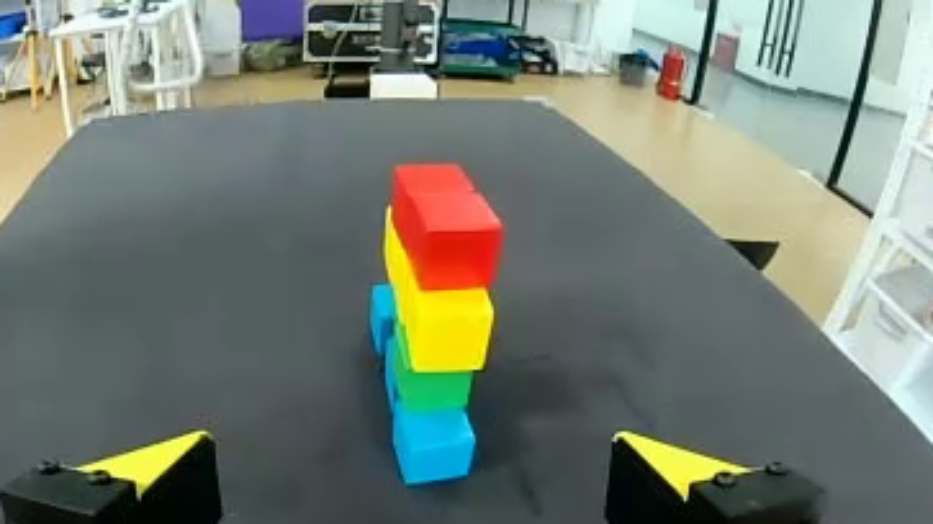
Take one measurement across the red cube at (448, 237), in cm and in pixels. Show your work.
Real span: about 3.9 cm
Opposite edges: (448, 193), (448, 288)
Apparent span = 288 - 193 = 95 px
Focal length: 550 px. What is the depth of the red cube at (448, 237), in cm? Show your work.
Distance from the camera = focal length * real span / apparent span = 550 * 3.9 / 95 = 22.6 cm
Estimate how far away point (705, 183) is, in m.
2.721
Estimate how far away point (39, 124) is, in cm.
277.1
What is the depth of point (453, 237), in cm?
20.7
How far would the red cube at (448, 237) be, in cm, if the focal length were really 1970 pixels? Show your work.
Distance from the camera = focal length * real span / apparent span = 1970 * 3.9 / 95 = 80.9 cm
